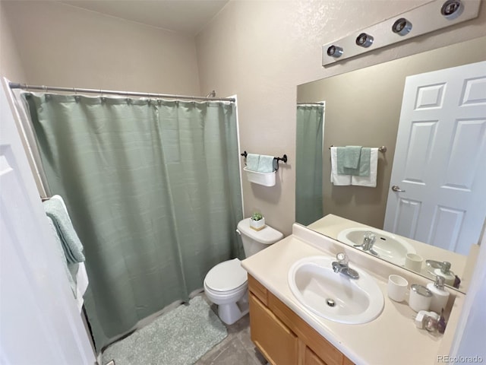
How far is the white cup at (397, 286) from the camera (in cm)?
88.3
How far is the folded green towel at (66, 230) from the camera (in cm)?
86.5
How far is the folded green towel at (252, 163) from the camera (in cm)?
163.5
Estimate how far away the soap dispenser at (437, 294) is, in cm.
81.0
